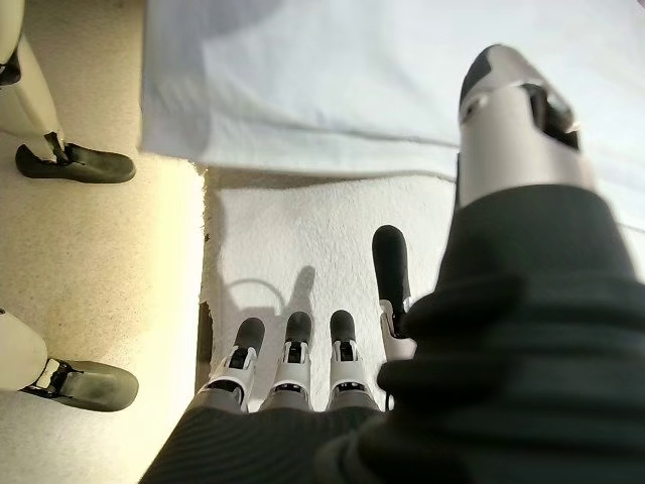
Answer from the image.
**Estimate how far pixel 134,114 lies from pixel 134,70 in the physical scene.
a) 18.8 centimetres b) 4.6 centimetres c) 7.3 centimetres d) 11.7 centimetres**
d)

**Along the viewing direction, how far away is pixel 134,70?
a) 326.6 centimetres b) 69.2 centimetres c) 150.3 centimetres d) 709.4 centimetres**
b)

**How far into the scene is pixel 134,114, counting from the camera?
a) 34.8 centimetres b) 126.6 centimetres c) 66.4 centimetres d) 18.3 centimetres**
c)

